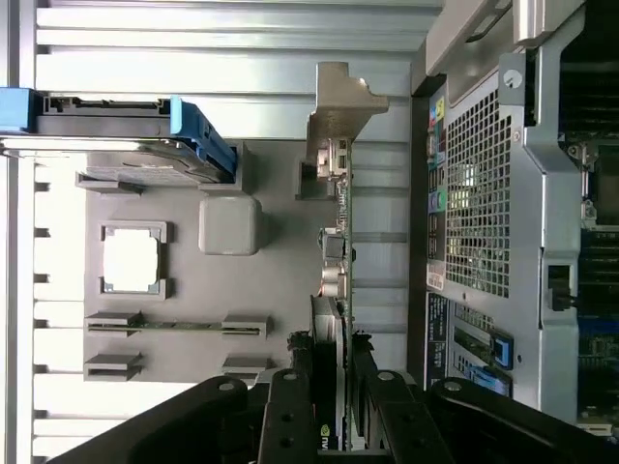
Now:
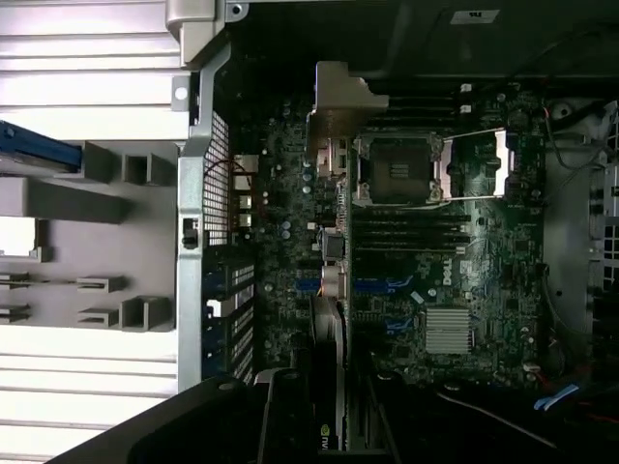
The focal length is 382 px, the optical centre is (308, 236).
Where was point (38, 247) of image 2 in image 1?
[160, 280]
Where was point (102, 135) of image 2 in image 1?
[239, 133]
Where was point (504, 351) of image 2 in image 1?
out of view
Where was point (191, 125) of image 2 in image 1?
[528, 125]
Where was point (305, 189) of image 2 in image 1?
hidden
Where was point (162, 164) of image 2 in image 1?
hidden
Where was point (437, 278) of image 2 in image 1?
out of view
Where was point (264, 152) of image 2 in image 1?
hidden
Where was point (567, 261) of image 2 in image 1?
out of view
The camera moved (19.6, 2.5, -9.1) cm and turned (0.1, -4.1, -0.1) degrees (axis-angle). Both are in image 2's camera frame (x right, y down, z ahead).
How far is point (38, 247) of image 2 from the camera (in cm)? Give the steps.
Same point in image 1: (160, 280)
Lens distortion: small
Corrected for the turn = (160, 280) rotated by (-0.1, 4.1, 0.1) degrees = (191, 279)
Shift in x = 191 - 38 = 153 px
Pixels from centre = 191 - 308 = -117 px
Depth = (focal length * move right - pixels from centre * move ahead) / shift = (382 * 19.6 - (-117) * (-9.1)) / 153 = (7487.2 - 1064.7) / 153 = 6422.5 / 153 = 42.0 cm
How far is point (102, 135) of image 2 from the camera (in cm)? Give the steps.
Same point in image 1: (239, 133)
Lens distortion: small
Corrected for the turn = (239, 133) rotated by (-0.1, 4.1, 0.1) degrees = (267, 135)
Shift in x = 267 - 102 = 165 px
Pixels from centre = 267 - 308 = -41 px
Depth = (focal length * move right - pixels from centre * move ahead) / shift = (382 * 19.6 - (-41) * (-9.1)) / 165 = (7487.2 - 373.1) / 165 = 7114.1 / 165 = 43.1 cm
